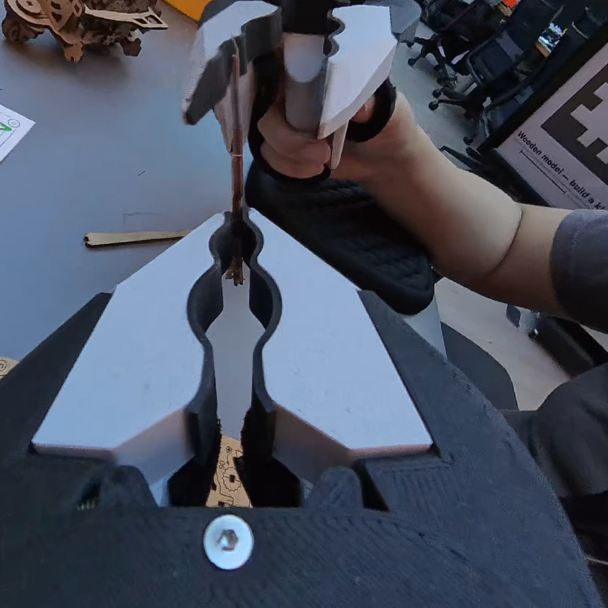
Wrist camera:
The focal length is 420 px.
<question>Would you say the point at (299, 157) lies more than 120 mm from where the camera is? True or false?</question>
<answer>true</answer>
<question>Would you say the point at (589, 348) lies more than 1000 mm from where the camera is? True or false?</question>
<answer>true</answer>
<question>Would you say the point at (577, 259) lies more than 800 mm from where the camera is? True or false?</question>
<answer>false</answer>
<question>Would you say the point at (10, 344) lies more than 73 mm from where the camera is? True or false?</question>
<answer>true</answer>
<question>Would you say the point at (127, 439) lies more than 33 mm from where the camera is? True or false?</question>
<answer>true</answer>
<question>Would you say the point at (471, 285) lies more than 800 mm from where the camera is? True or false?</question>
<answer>false</answer>
